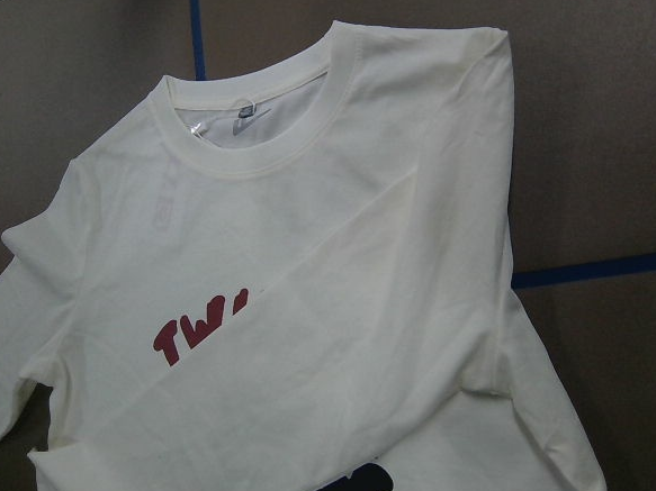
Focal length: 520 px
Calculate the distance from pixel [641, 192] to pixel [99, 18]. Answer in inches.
19.8
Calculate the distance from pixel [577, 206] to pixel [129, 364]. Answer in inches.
14.8
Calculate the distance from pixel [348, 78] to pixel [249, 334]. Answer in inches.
8.3
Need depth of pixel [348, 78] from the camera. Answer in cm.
39.1
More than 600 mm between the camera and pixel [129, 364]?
Nope
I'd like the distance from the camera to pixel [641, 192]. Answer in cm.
30.1
